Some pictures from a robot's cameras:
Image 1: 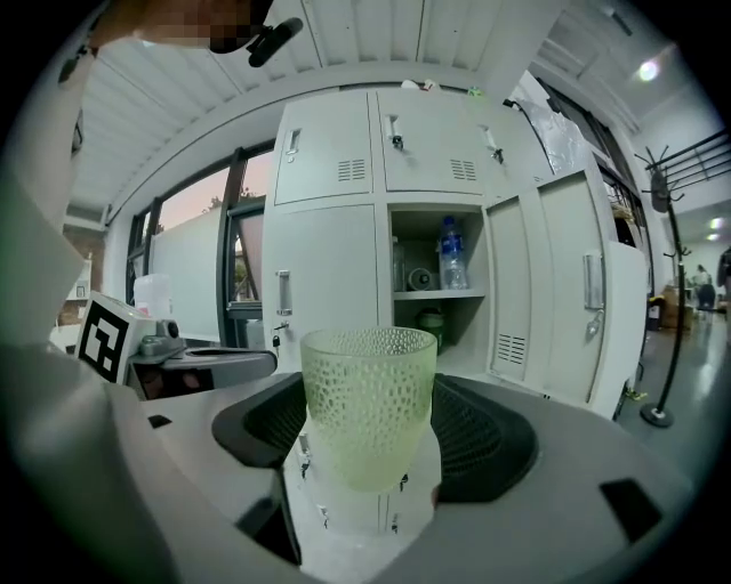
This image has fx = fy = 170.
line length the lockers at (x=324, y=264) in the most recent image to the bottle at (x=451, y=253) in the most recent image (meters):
0.37
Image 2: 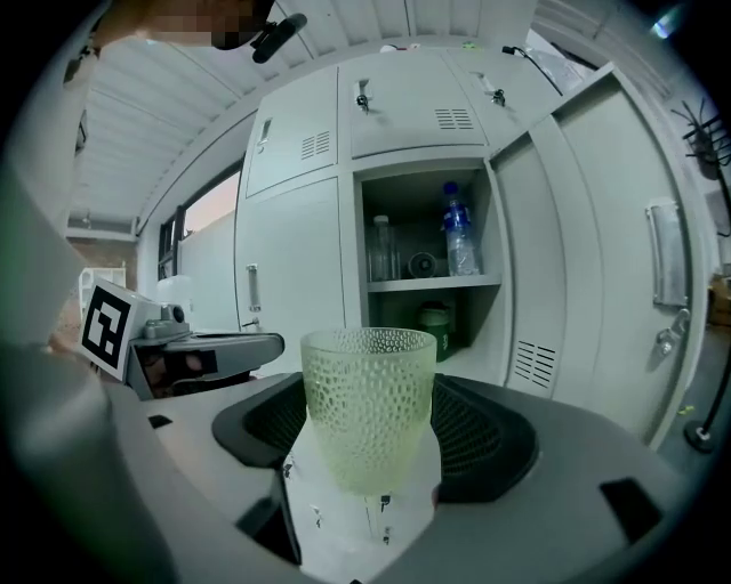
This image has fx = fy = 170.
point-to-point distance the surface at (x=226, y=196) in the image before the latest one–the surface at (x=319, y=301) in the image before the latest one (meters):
1.54
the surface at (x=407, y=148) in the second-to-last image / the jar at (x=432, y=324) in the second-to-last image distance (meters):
0.50
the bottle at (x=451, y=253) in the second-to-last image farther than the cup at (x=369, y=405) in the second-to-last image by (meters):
0.43
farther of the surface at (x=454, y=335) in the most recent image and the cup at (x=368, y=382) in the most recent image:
surface at (x=454, y=335) in the most recent image
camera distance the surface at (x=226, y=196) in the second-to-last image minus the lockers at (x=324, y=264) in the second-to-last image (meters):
0.73
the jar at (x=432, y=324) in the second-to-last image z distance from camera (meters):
0.51
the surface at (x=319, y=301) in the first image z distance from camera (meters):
0.38
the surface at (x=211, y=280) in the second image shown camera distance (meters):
1.42
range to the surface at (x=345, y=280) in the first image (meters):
0.38
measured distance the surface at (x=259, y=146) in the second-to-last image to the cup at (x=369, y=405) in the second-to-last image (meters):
2.03
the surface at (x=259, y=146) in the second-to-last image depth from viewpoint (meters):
1.16
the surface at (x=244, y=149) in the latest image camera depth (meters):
1.19
